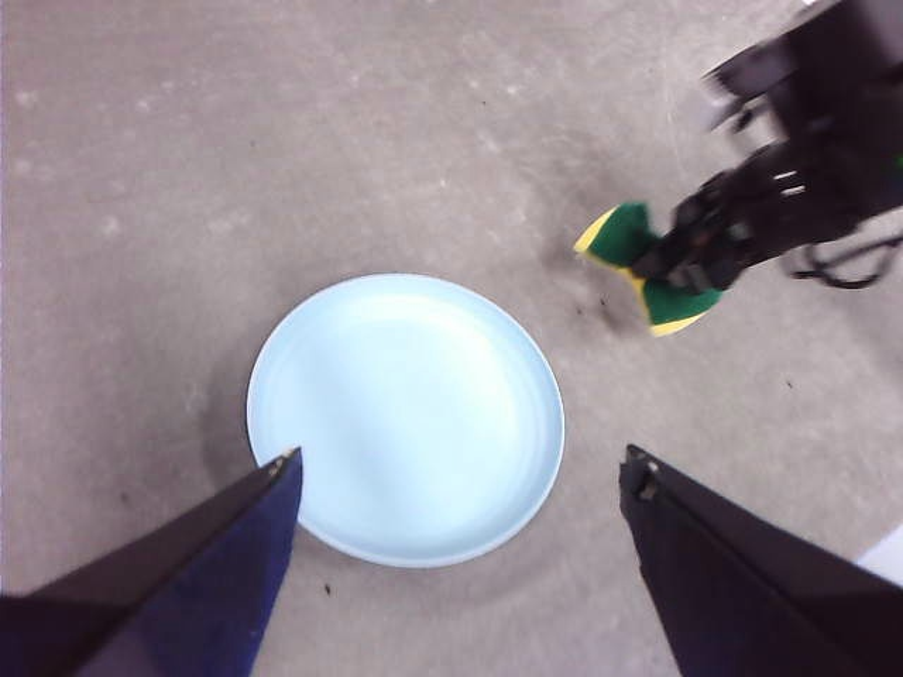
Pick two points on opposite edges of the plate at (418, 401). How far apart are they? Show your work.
Real span: about 20.0 cm
Edges: (319, 293), (497, 546)
Apparent span = sqrt((497 - 319)^2 + (546 - 293)^2) = 309 px
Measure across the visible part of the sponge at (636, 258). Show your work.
Real span: about 10.0 cm
Edges: (601, 217), (692, 321)
Apparent span = sqrt((692 - 601)^2 + (321 - 217)^2) = 138 px
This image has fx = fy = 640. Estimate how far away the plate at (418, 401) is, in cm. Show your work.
Distance from the camera = focal length * real span / apparent span = 640 * 20.0 / 309 = 41.4 cm
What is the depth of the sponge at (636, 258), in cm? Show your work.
Distance from the camera = focal length * real span / apparent span = 640 * 10.0 / 138 = 46.4 cm
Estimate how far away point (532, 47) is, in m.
0.699
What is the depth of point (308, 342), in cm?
42.6
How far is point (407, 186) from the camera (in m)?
0.543
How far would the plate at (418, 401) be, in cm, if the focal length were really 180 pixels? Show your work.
Distance from the camera = focal length * real span / apparent span = 180 * 20.0 / 309 = 11.7 cm
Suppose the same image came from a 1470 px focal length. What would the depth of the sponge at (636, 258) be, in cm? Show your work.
Distance from the camera = focal length * real span / apparent span = 1470 * 10.0 / 138 = 106.5 cm
